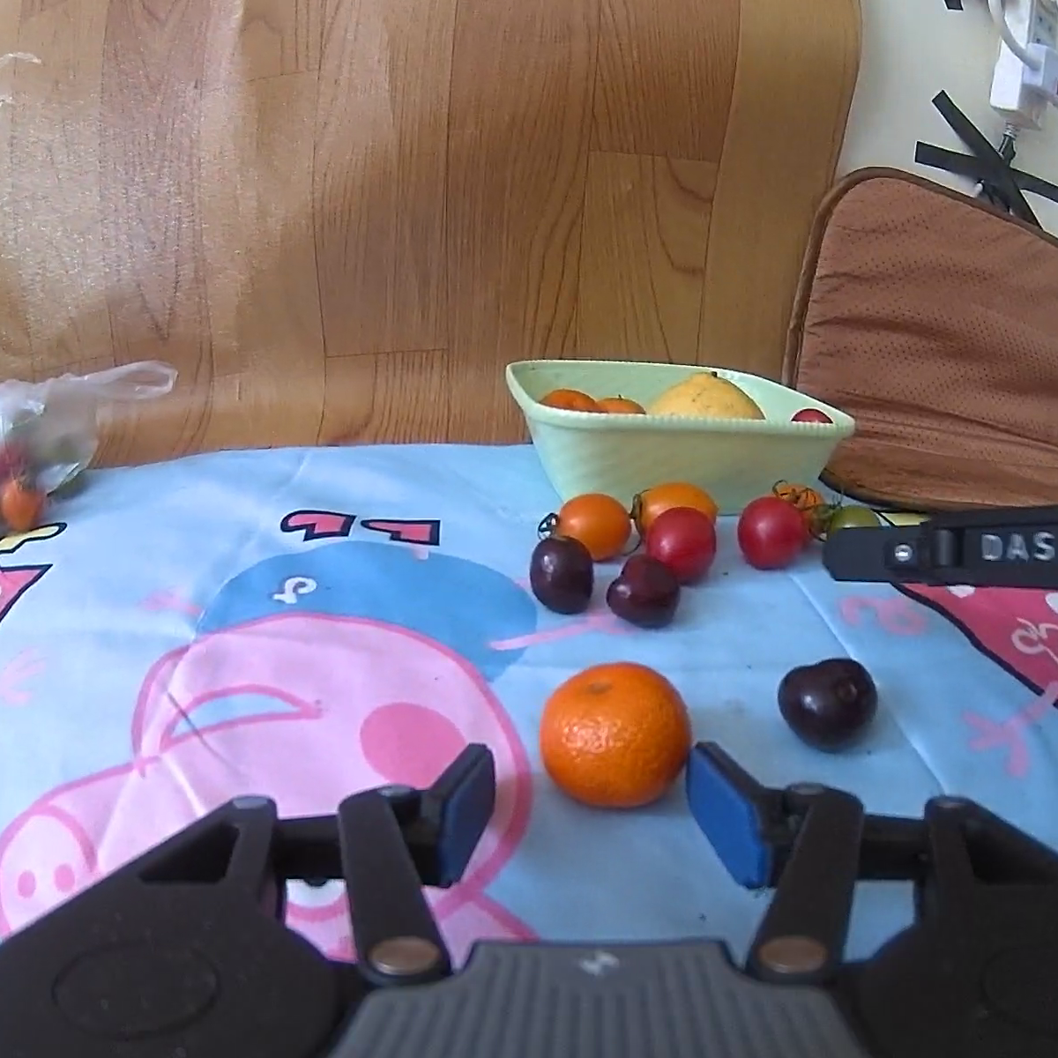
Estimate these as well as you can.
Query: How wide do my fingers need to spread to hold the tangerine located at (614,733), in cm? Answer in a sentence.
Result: The breadth of the tangerine located at (614,733) is about 3.5 cm.
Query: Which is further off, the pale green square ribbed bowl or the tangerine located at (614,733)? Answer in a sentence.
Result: Of the pale green square ribbed bowl and the tangerine located at (614,733), the one farther from the camera is the pale green square ribbed bowl.
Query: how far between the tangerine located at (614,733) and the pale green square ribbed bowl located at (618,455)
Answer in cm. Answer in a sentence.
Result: The straight-line distance between the tangerine located at (614,733) and the pale green square ribbed bowl located at (618,455) is 17.5 cm.
